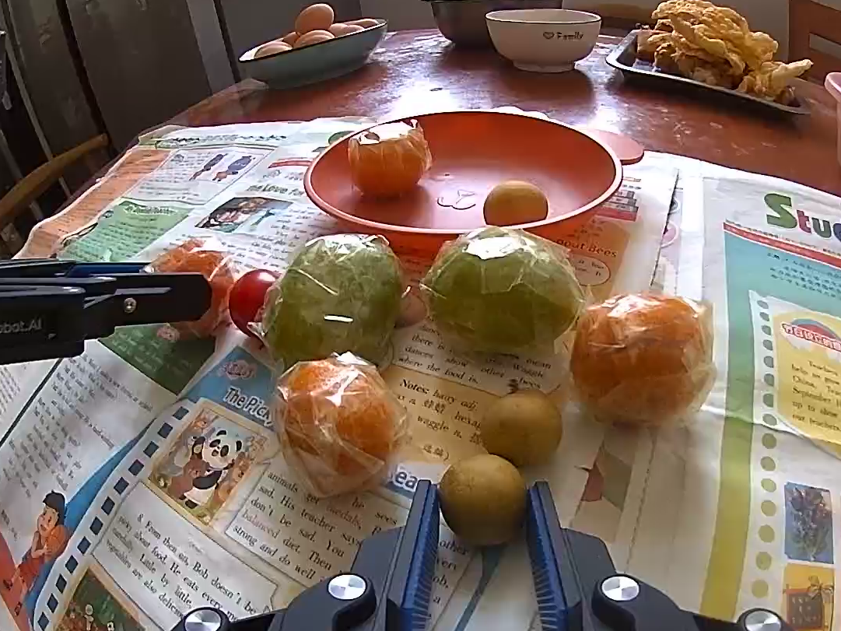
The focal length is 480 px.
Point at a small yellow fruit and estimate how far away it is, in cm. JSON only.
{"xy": [515, 202], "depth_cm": 18.7}
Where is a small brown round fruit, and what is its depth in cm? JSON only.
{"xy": [480, 490], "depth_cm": 11.5}
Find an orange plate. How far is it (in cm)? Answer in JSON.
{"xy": [476, 149], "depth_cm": 25.5}
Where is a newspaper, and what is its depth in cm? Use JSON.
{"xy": [87, 542], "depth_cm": 12.3}
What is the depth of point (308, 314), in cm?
14.1
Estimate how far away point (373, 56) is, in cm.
50.2
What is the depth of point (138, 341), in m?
0.186
